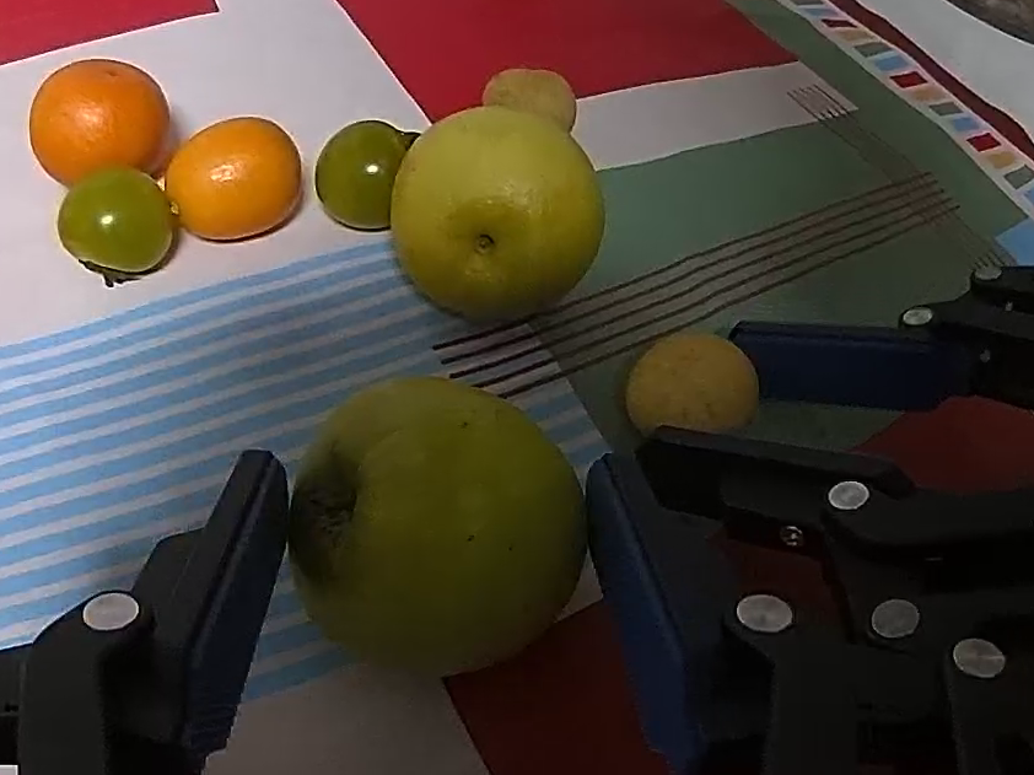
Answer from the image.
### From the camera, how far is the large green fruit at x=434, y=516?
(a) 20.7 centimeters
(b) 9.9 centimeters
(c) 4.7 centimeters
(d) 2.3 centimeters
b

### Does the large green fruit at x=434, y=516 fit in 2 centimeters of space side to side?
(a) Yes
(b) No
b

